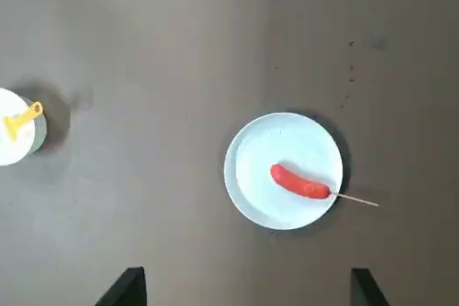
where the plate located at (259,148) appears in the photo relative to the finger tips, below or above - above
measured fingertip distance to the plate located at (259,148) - 39.8 centimetres
